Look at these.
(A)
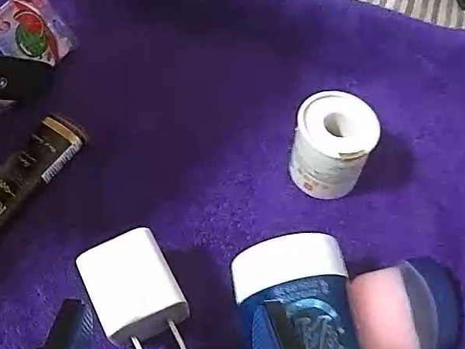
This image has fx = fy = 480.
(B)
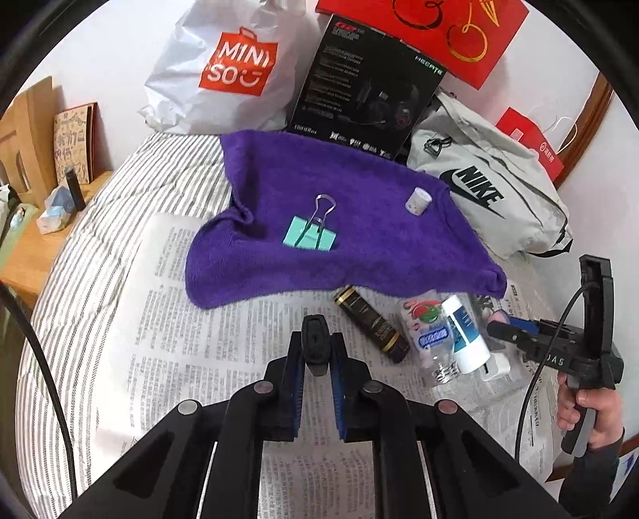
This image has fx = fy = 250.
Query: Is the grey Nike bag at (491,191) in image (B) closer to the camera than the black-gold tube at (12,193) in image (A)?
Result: no
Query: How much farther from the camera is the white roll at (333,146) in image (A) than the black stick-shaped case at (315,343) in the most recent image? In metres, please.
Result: 0.045 m
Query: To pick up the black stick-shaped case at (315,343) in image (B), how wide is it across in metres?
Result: 0.013 m
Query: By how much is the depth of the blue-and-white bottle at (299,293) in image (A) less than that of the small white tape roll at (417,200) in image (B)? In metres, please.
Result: 0.187 m
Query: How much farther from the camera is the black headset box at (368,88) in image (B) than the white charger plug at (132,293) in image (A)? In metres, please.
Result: 0.161 m
